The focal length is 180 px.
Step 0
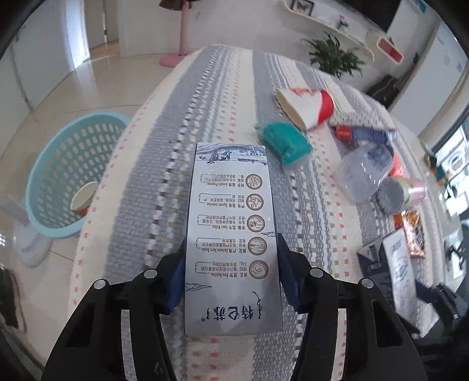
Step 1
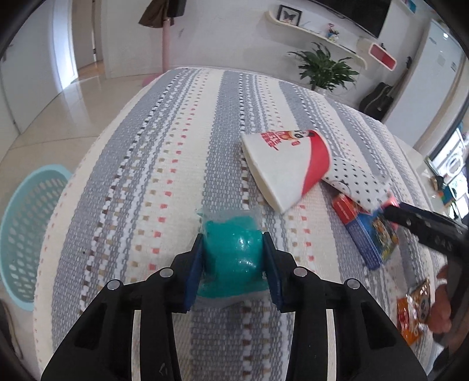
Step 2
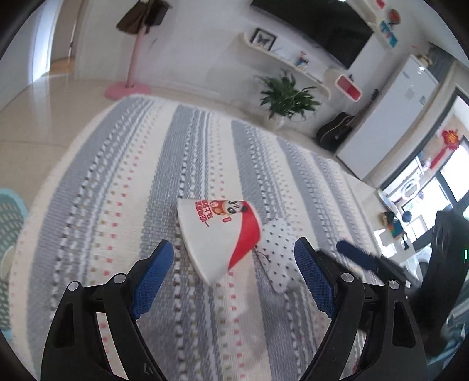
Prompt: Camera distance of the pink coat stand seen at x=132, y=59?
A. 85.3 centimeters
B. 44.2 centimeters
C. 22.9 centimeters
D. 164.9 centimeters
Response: A.

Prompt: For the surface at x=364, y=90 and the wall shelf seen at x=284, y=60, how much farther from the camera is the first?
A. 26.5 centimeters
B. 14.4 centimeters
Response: A.

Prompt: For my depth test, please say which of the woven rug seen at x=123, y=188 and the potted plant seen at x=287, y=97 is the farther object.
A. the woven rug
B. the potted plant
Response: B.

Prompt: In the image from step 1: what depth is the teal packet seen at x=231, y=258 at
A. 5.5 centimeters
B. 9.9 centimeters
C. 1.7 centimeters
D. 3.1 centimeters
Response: B.

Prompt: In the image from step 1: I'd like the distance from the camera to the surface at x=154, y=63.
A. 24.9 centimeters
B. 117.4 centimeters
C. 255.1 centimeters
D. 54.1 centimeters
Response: B.

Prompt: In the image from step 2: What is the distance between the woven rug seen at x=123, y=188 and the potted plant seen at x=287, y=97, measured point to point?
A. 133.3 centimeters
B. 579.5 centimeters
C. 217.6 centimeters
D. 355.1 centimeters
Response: A.

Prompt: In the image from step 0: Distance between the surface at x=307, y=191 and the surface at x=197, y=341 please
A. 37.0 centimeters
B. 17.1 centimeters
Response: B.

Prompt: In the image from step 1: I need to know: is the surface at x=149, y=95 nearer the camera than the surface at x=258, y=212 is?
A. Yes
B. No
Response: B.

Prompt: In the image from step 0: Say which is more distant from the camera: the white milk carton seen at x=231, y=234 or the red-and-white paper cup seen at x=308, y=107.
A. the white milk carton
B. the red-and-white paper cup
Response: B.

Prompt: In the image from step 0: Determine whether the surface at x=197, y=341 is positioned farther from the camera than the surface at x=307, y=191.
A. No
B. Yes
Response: A.

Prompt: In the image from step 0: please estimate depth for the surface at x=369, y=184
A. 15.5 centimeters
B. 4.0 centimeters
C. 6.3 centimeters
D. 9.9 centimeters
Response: A.

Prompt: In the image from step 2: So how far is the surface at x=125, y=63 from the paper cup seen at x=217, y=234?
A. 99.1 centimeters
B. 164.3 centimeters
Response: B.

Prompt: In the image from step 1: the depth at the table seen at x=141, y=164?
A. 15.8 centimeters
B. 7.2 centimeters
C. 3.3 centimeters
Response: A.

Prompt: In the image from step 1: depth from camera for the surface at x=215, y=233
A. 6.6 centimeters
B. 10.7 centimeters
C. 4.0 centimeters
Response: B.

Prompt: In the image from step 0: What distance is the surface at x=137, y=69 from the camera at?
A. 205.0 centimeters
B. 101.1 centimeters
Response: B.

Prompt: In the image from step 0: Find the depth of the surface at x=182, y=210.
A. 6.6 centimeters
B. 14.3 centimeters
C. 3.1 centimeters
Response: B.

